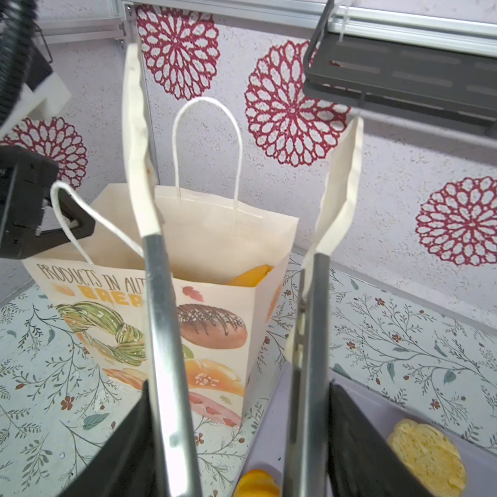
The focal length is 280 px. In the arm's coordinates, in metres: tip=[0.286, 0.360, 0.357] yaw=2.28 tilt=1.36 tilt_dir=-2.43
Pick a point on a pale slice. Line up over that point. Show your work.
Pale slice: pixel (425, 449)
Going straight down, the gripper lands: below the image
Error right in the image ≈ 0.221 m
Error up in the image ≈ 0.071 m
Image right, in the arm's axes = (cos(yaw), sin(yaw)) = (cos(2.28), sin(2.28)) = (-0.651, 0.759)
Image up, in the arm's axes = (-sin(yaw), cos(yaw)) = (-0.759, -0.651)
Move = error right × image right + error up × image up = 0.221 × (-0.651, 0.759) + 0.071 × (-0.759, -0.651) = (-0.198, 0.122) m
Target = tip + move = (0.286, 0.360) + (-0.198, 0.122) = (0.088, 0.482) m
Distance to move = √((-0.198)² + 0.122²) = 0.233 m
Lined up to begin with (within 0.02 m)? 0.233 ≥ 0.02, so no
